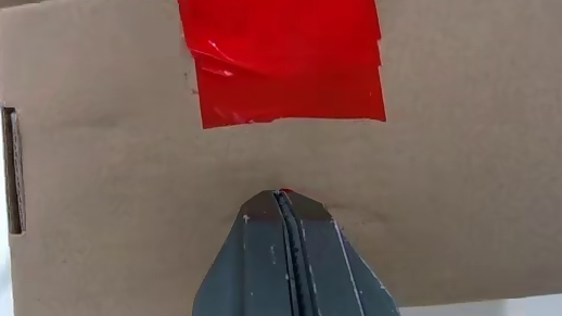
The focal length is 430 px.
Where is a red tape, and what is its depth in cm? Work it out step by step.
Position in the image: (282, 35)
Edges: (192, 56), (379, 25)
Apparent span = √((379 − 192)² + (56 − 25)²) = 190 px
Real span ≈ 4.7 cm
Distance from the camera = focal length × real span ÷ apparent span = 430 × 4.7 ÷ 190 = 10.6 cm
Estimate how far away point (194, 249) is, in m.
0.103
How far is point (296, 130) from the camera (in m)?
0.105
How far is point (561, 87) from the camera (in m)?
0.100
